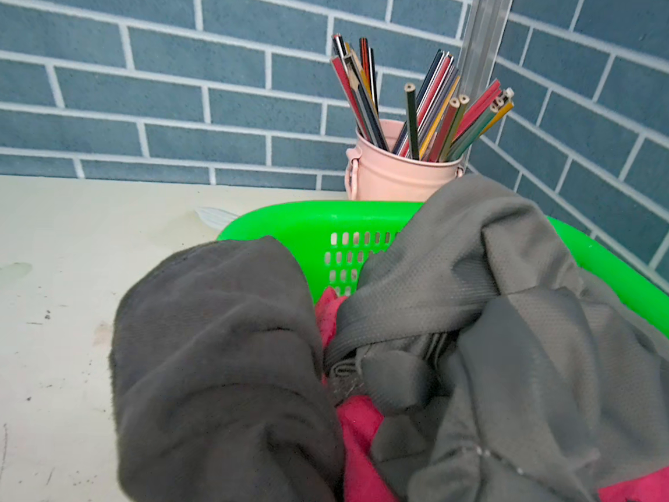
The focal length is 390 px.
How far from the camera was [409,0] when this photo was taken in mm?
474

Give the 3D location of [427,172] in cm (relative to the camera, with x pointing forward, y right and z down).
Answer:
(31.8, 7.7, -5.8)

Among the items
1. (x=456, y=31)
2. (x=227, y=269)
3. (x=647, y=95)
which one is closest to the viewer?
(x=227, y=269)

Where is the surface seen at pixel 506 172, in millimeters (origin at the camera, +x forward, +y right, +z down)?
(457, 211, -88)

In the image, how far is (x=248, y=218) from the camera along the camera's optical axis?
0.781ft

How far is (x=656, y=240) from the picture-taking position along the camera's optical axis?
269 mm

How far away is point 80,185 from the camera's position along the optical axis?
451 millimetres

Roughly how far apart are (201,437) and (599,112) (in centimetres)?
39.2

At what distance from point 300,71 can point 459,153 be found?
239 millimetres

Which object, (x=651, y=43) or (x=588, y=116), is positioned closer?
(x=651, y=43)

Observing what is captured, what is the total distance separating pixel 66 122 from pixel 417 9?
15.24 inches

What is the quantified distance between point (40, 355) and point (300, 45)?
36.3 centimetres

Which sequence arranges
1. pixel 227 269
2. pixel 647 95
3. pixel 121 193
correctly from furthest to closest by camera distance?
1. pixel 121 193
2. pixel 647 95
3. pixel 227 269

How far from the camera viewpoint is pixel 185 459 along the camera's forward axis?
10.1cm

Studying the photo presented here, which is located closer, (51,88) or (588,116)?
(588,116)

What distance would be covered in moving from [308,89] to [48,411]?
384 millimetres

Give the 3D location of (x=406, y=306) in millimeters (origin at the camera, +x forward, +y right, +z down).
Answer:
(147, 28, 20)

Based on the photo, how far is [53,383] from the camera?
0.264 m

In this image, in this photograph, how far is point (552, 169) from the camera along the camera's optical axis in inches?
15.13

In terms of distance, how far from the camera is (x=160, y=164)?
1.673 ft

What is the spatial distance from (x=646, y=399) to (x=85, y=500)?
258mm

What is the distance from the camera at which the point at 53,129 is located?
0.475 metres

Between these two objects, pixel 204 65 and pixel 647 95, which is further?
pixel 204 65
